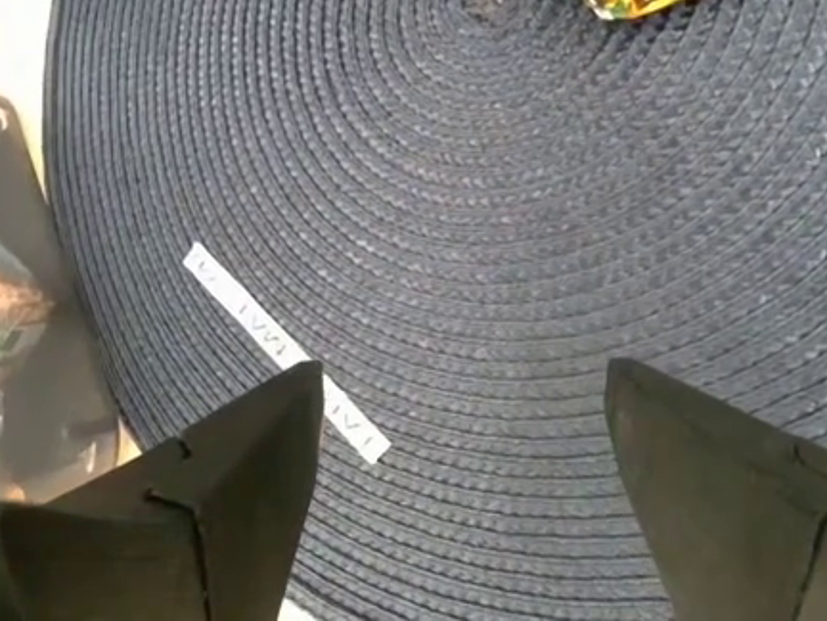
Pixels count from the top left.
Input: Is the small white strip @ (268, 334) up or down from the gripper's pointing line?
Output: Move down.
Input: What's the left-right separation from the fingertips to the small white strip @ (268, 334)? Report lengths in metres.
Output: Estimate: 0.056 metres to the left.
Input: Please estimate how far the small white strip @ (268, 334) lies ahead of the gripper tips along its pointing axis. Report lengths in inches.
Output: Roughly 3.3 inches ahead of the tips.
